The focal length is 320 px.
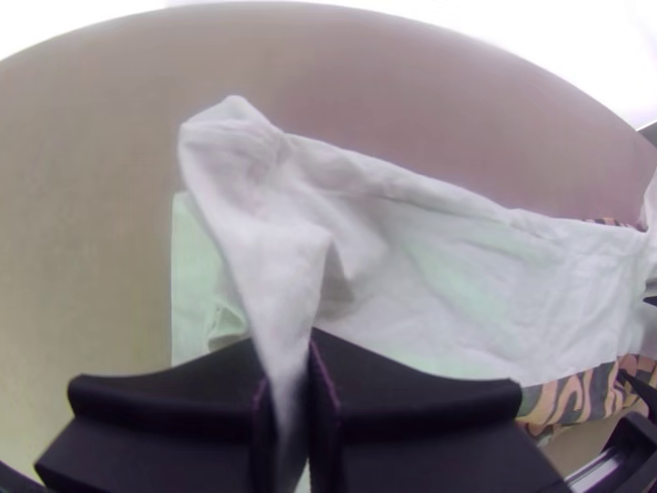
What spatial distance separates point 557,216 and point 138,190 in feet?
1.035

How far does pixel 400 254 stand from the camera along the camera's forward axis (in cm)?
17.7

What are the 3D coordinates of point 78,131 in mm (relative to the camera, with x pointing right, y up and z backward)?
(-161, 78, -147)

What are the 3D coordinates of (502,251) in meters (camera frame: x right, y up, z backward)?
(0.118, -0.003, -0.189)

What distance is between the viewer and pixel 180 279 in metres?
0.151

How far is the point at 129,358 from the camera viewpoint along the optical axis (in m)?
0.138

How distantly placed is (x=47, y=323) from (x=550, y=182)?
39.1 centimetres

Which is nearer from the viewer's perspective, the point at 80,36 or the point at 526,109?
the point at 80,36

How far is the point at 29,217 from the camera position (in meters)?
0.132

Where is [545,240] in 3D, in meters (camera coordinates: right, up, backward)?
(0.166, 0.005, -0.198)

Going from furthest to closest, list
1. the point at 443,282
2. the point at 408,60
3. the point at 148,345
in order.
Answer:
the point at 408,60 → the point at 443,282 → the point at 148,345

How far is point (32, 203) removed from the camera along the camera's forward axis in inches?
5.26

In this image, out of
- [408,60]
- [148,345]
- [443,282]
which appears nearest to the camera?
[148,345]

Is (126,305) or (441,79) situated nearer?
(126,305)

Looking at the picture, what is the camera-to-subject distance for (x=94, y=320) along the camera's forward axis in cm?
13.6

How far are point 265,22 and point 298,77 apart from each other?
61mm

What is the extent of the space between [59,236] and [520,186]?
32.3 cm

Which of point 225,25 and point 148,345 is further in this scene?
point 225,25

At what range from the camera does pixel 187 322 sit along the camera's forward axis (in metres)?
0.148

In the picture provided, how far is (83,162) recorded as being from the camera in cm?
14.6

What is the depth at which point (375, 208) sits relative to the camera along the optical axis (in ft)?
0.573

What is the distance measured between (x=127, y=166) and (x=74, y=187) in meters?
0.039

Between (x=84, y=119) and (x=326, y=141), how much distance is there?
16.3 cm
